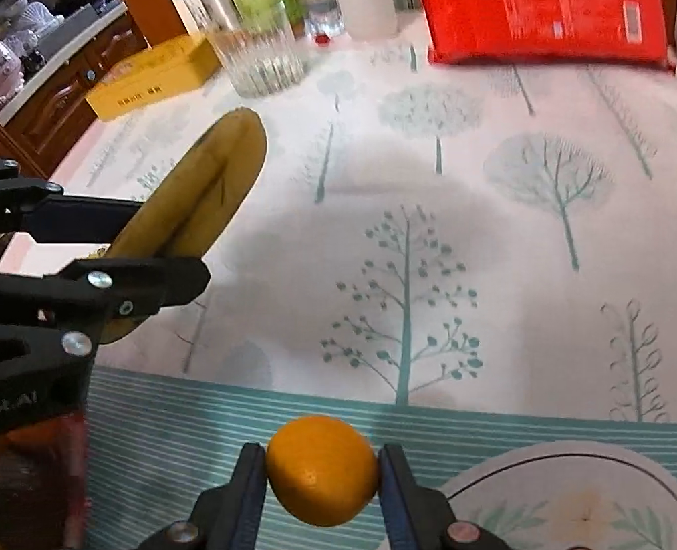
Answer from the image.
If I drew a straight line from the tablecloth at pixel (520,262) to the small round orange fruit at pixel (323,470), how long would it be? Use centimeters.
17.5 centimeters.
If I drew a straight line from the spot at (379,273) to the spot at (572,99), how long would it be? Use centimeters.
25.9 centimeters.
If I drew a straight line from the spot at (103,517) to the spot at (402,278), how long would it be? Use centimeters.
23.1 centimeters.
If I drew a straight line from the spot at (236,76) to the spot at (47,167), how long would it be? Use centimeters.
109.6 centimeters.
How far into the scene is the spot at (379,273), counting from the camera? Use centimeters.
23.7 centimeters.
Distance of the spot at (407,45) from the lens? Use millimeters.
401 millimeters.
